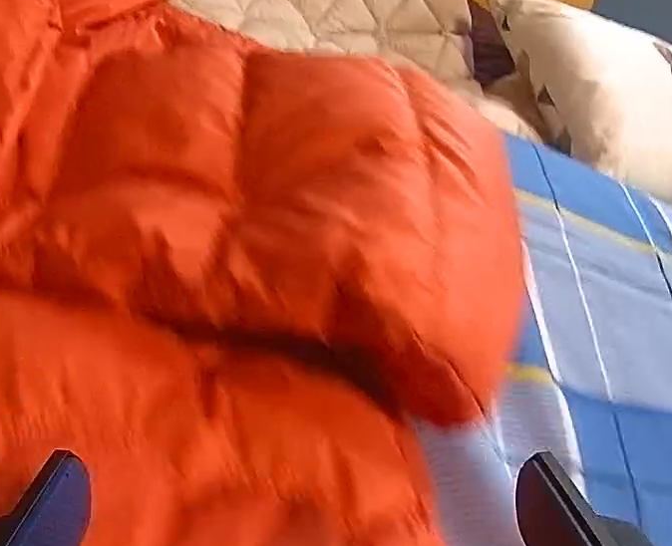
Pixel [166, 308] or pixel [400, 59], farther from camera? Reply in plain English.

Pixel [400, 59] is further.

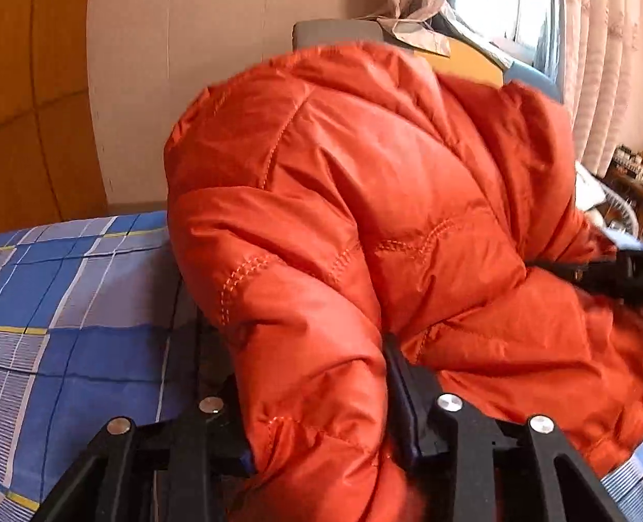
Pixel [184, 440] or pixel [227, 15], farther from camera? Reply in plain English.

Pixel [227, 15] is further.

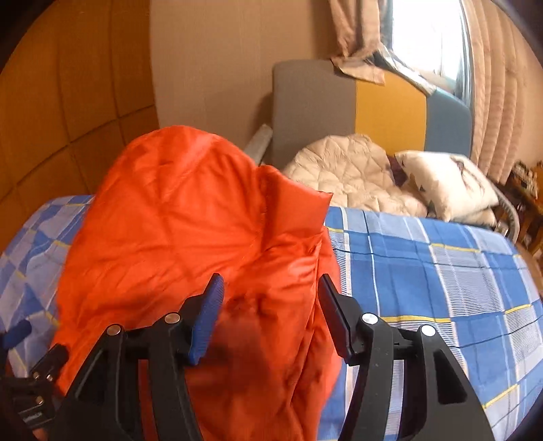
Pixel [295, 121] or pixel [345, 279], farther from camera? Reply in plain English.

Pixel [295, 121] is further.

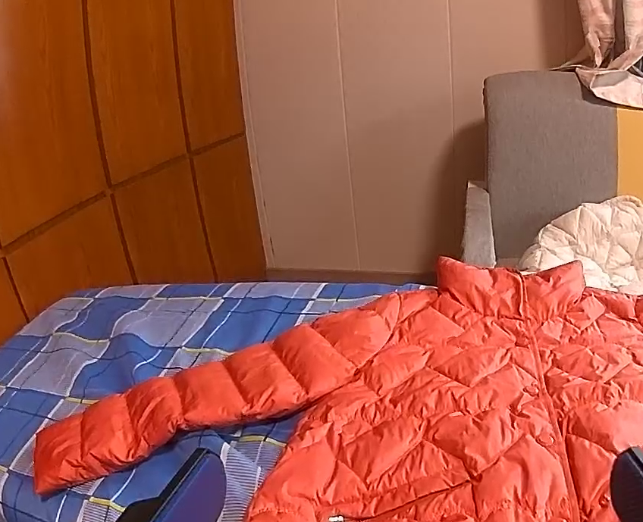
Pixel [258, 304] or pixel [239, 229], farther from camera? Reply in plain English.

Pixel [239, 229] is further.

